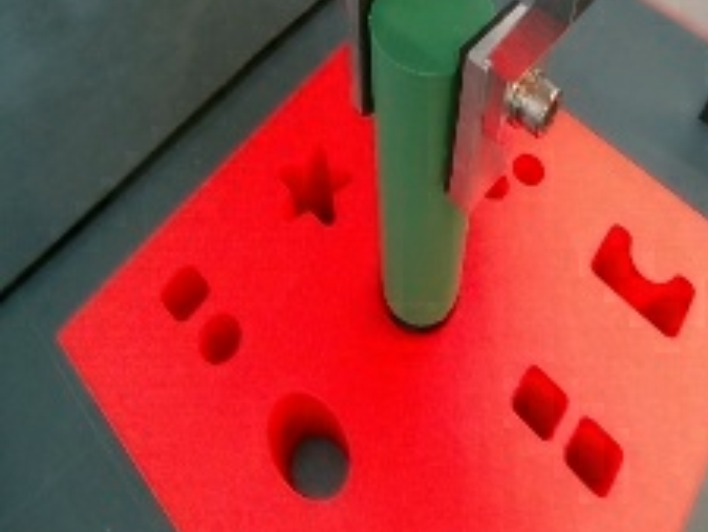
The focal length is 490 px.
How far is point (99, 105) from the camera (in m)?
0.289
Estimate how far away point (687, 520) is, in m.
0.227
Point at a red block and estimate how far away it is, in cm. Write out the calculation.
Position in the image: (545, 448)
Edge pixels: (127, 266), (698, 481)
Size in the image = √((698 - 127)² + (481 - 266)²) = 610 px
Physical size ≈ 24.8 cm
Distance from the camera = focal length · physical size / size in the image = 490 · 24.8 / 610 = 19.9 cm
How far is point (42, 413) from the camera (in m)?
0.246
